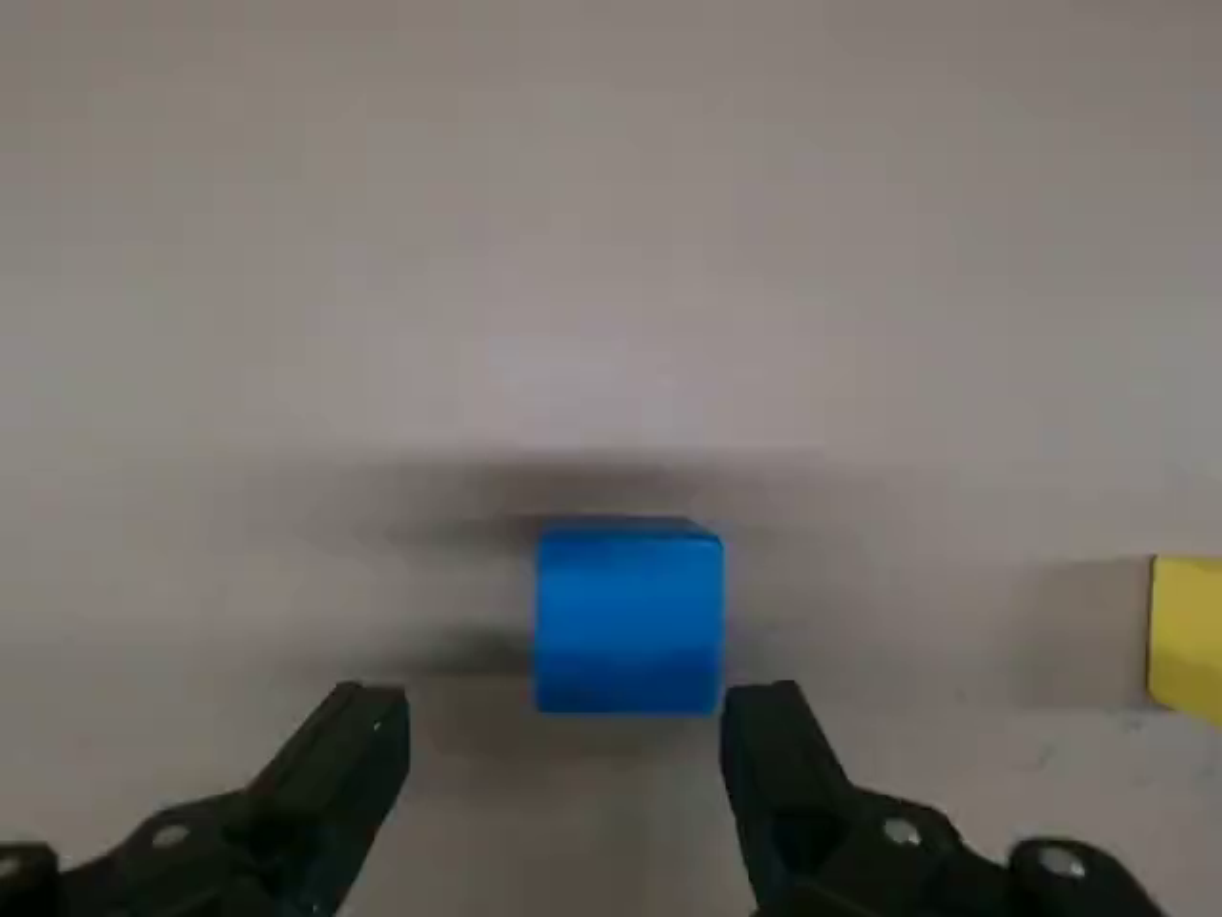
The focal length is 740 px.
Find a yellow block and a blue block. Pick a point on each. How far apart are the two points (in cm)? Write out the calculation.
Yellow block: at (1186, 635), depth ≈ 23.9 cm
Blue block: at (627, 616), depth ≈ 19.0 cm
Offset in the image plane ≈ 18.4 cm
Depth offset = 23.9 − 19.0 = 4.9 cm
Total distance = √(offset in the image plane² + depth offset²) = √(18.4² + 4.9²) = 19.0 cm
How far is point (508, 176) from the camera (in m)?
0.236
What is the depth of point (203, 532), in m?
0.234
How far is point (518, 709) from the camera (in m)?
0.242
